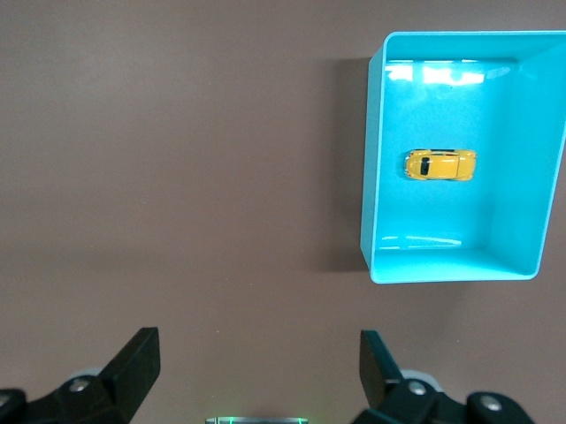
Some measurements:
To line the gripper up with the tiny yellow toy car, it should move twenty-two centimetres to the right and nine centimetres up.
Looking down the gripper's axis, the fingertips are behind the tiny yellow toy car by thirty-five centimetres.
